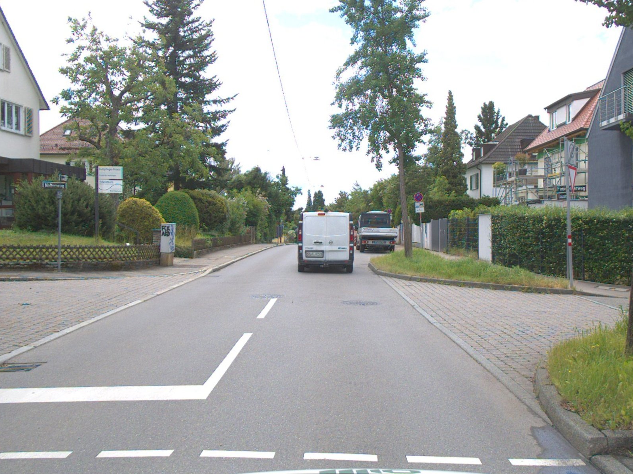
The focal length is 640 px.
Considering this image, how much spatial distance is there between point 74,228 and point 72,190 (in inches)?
49.9

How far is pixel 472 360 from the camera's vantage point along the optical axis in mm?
7392

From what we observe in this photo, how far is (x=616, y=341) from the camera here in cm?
679

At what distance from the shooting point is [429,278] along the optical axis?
17.8m

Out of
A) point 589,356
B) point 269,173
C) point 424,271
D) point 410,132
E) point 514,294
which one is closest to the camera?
point 589,356

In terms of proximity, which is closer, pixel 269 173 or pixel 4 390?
pixel 4 390

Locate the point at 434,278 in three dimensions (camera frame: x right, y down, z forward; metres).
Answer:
(3.27, 1.10, 17.63)

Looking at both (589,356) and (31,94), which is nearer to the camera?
(589,356)

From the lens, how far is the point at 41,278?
17.2m

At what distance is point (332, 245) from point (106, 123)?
740 inches

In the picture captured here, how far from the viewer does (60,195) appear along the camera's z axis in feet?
72.1

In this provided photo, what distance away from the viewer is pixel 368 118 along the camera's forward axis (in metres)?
21.5

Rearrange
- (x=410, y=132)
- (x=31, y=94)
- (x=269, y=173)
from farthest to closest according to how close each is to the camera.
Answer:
1. (x=269, y=173)
2. (x=31, y=94)
3. (x=410, y=132)

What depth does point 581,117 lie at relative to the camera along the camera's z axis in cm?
4042

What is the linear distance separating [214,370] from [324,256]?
13.5 metres

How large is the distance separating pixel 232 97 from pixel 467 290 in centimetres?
3786

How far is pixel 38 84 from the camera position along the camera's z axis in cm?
3413

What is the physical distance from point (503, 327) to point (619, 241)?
9.27 m

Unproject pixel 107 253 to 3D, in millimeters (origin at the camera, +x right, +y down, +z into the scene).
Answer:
(-6417, 480, 19812)

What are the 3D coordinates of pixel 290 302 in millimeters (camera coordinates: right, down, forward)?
(-520, 1232, 12641)

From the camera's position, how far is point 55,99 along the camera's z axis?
113 feet

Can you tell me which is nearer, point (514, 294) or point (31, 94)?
point (514, 294)

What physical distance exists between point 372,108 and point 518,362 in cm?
1526
